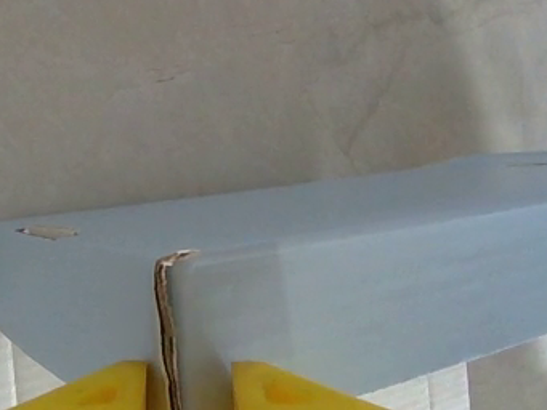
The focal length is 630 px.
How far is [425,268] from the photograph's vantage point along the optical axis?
0.120m

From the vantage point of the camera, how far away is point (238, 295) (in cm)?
9.5

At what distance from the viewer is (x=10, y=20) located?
0.194 meters

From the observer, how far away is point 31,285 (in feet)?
0.460

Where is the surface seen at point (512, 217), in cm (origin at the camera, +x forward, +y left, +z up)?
(13.5, -4.7, -0.2)

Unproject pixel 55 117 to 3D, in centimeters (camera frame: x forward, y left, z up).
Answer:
(20.7, 7.4, 3.0)

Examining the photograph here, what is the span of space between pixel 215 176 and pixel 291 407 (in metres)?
0.186

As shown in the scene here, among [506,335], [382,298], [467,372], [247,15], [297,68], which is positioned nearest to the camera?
[382,298]

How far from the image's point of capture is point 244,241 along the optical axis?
3.97 inches

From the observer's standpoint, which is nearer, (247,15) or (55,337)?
(55,337)

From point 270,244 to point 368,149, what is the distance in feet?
0.784

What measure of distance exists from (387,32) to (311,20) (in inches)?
2.36

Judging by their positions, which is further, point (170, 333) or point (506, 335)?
point (506, 335)

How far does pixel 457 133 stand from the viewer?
0.393m

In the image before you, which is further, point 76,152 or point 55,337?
point 76,152

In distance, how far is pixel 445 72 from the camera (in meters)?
0.383

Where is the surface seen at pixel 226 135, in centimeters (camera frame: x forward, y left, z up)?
(26.3, 2.0, 2.9)

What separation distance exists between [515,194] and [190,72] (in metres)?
0.138

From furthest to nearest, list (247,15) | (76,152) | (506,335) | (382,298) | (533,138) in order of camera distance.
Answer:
(533,138) → (247,15) → (76,152) → (506,335) → (382,298)

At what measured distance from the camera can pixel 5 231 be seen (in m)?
0.166

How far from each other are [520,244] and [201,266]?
0.252 feet

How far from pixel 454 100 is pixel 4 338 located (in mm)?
294

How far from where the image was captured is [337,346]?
0.109 m
